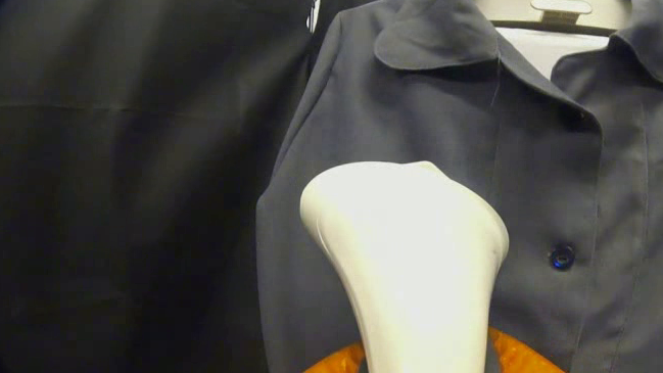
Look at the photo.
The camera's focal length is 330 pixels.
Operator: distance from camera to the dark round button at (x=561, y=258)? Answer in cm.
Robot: 16.1 cm
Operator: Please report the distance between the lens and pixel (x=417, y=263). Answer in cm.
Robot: 11.3 cm
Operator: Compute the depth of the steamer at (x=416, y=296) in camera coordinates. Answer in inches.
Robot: 4.2 in
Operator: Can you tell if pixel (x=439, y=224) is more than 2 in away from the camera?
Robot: Yep
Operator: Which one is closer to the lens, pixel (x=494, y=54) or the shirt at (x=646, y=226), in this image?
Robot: The shirt at (x=646, y=226)
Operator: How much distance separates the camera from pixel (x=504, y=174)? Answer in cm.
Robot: 18.9 cm
